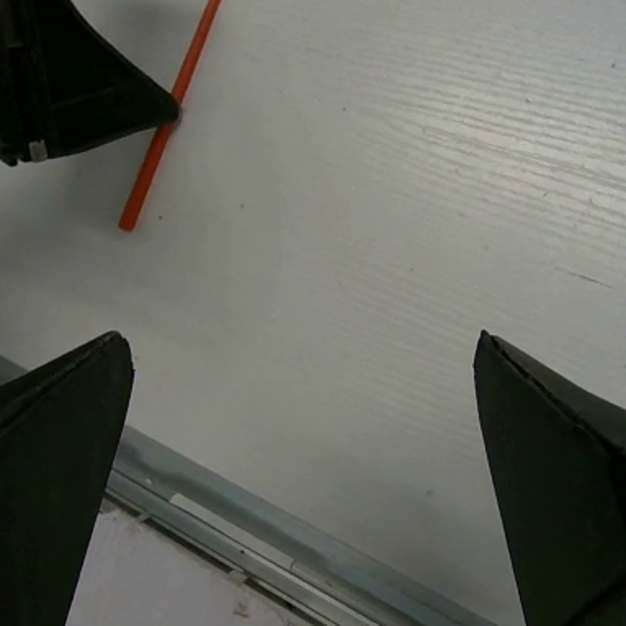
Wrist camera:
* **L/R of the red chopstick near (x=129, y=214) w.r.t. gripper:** left
